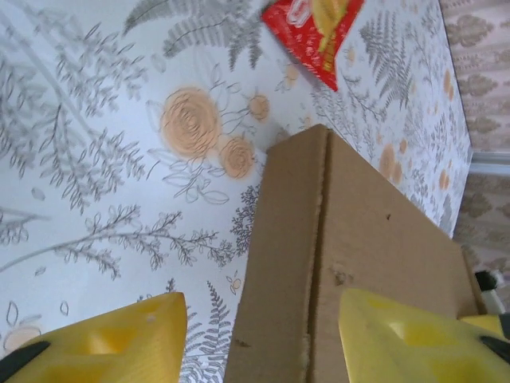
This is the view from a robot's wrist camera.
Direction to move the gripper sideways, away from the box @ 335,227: left.
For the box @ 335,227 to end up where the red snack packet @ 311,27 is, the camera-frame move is 0.2 inches to the left, 5.4 inches up and 1.9 inches forward.
